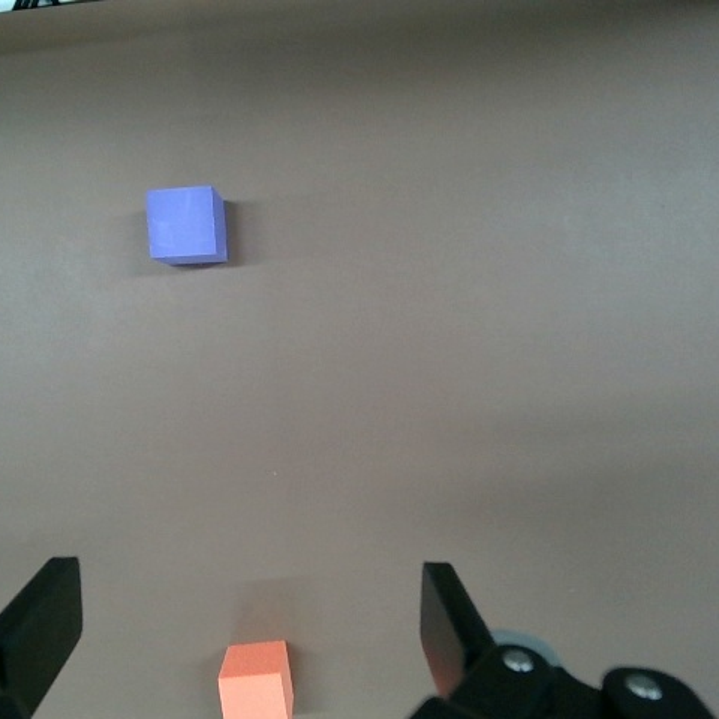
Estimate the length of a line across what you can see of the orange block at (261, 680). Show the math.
Physical size ≈ 6.6 cm
Opposite edges: (219, 680), (289, 680)
Size in the image = 289 − 219 = 70 px
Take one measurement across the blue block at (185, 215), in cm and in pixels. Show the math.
Physical size ≈ 6.5 cm
Opposite edges: (183, 187), (189, 262)
Size in the image = √((189 − 183)² + (262 − 187)²) = 75 px
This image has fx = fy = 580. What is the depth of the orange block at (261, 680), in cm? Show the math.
Depth = focal length × physical size ÷ size in the image = 580 × 6.6 ÷ 70 = 54.7 cm
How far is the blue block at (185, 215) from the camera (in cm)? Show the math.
Depth = focal length × physical size ÷ size in the image = 580 × 6.5 ÷ 75 = 50.3 cm
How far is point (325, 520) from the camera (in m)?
0.58
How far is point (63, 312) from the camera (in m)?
0.58
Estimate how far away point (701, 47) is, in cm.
53.8
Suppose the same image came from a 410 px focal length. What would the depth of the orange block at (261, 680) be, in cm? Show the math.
Depth = focal length × physical size ÷ size in the image = 410 × 6.6 ÷ 70 = 38.7 cm
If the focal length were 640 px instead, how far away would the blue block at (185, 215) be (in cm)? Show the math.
Depth = focal length × physical size ÷ size in the image = 640 × 6.5 ÷ 75 = 55.5 cm
